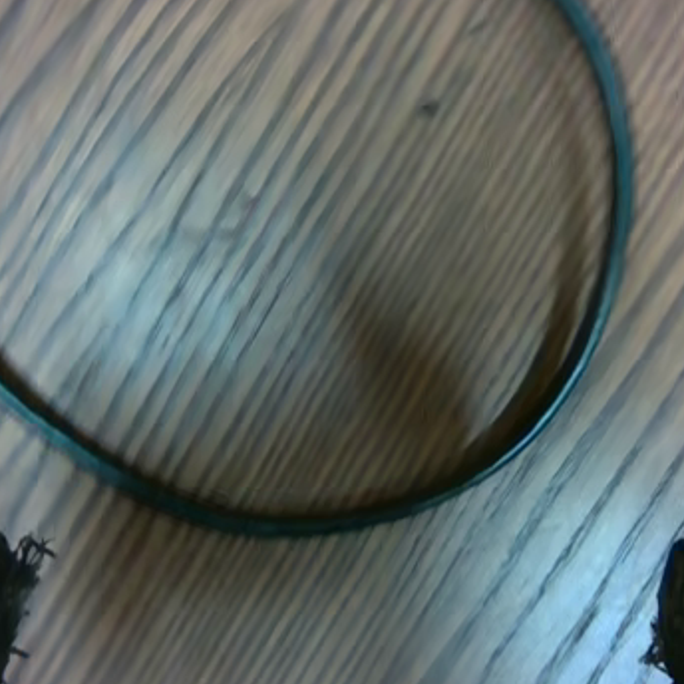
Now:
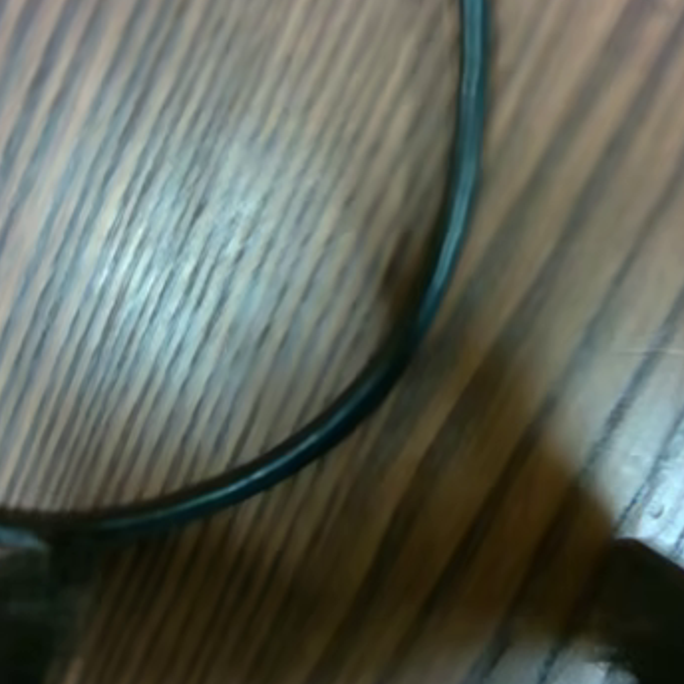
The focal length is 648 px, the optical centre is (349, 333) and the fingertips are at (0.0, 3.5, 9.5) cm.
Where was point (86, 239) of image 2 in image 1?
[329, 316]
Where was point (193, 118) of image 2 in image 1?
[414, 243]
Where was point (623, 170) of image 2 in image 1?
out of view
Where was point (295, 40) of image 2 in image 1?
[490, 197]
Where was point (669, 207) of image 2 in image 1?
out of view
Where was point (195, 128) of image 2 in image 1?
[415, 250]
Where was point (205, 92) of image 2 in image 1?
[424, 227]
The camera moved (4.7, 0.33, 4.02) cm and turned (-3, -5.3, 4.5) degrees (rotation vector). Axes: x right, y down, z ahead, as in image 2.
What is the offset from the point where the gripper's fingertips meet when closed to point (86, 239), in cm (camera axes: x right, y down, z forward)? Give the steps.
Match in image 1: (329, 316)
Lens distortion: small
Without the rotation = (329, 316) rotated by (3, 5.3, -4.5) degrees = (386, 281)
Shift in x = 386 - 86 = 300 px
Pixels from centre = 386 - 349 = 37 px
Depth = (focal length * move right - pixels from centre * move ahead) / shift = (648 * 4.7 - 37 * 4.02) / 300 = (3045.6 - 148.74) / 300 = 2896.86 / 300 = 9.7 cm
Right of the camera = (x - centre x) * depth / focal length = (86 - 349) * 9.7 / 648 = -3.9 cm
Down from the camera = (y - centre y) * depth / focal length = (239 - 333) * 9.7 / 648 = -1.4 cm
From the fingertips = (right, down, depth) - fingertips = (-3.9, -1.4, 9.7) - (0.0, 3.5, 9.5) = (-3.9, -4.9, 0.2) cm
If I closed now, would that point be between the fingertips? no
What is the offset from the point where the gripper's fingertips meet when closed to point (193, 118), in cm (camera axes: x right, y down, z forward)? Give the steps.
Match in image 1: (414, 243)
Lens distortion: small
Without the rotation = (414, 243) rotated by (3, 5.3, -4.5) degrees = (467, 199)
Shift in x = 467 - 193 = 274 px
Pixels from centre = 467 - 349 = 118 px
Depth = (focal length * move right - pixels from centre * move ahead) / shift = (648 * 4.7 - 118 * 4.02) / 274 = (3045.6 - 474.36) / 274 = 2571.24 / 274 = 9.4 cm
Right of the camera = (x - centre x) * depth / focal length = (193 - 349) * 9.4 / 648 = -2.3 cm
Down from the camera = (y - centre y) * depth / focal length = (118 - 333) * 9.4 / 648 = -3.1 cm
From the fingertips = (right, down, depth) - fingertips = (-2.3, -3.1, 9.4) - (0.0, 3.5, 9.5) = (-2.3, -6.6, -0.1) cm
If I closed now, would that point be between the fingertips? no
